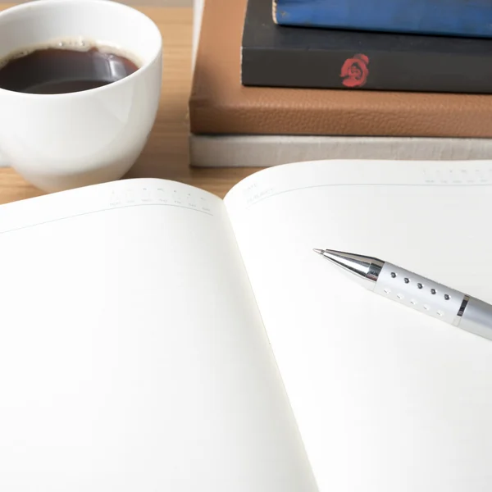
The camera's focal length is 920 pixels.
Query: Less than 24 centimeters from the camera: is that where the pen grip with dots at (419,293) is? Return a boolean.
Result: false
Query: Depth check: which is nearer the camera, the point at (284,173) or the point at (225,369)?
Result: point at (225,369)
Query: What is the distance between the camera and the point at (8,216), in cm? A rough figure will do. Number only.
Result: 34
